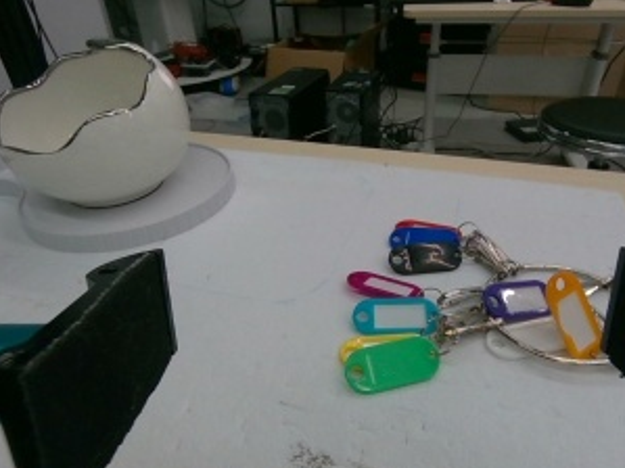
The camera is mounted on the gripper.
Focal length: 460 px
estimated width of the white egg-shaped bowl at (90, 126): 12.4 cm
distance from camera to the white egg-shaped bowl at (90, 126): 28.4 cm
